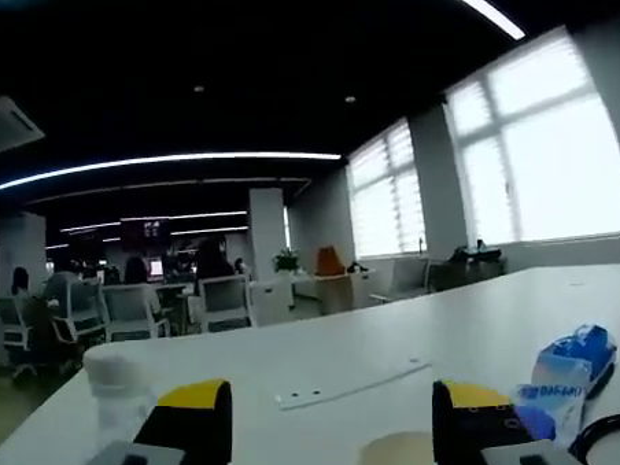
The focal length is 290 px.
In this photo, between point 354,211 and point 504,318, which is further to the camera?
point 354,211

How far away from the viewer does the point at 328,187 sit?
19.280ft

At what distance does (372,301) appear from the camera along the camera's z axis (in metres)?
3.232

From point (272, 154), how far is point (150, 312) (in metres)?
2.938

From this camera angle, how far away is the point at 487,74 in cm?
226.4

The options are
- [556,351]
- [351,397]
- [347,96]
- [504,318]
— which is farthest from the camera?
[347,96]

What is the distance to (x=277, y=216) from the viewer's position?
5.620 m

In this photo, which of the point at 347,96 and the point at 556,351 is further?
the point at 347,96

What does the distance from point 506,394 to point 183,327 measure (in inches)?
129.93

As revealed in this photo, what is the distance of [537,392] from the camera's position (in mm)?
227

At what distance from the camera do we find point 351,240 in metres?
5.296

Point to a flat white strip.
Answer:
(350,384)

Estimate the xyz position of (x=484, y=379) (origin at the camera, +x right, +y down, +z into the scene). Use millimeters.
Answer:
(264, 223, 344)

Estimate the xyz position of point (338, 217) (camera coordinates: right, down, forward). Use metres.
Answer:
(0.550, -0.297, 5.735)

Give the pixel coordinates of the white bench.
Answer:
[509, 301]

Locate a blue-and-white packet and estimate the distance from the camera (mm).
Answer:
(567, 373), 224 mm

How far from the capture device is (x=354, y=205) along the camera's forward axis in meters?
5.182

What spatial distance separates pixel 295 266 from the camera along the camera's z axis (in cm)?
392.9

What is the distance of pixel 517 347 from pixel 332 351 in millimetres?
403

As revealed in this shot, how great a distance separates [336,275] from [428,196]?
1.504m
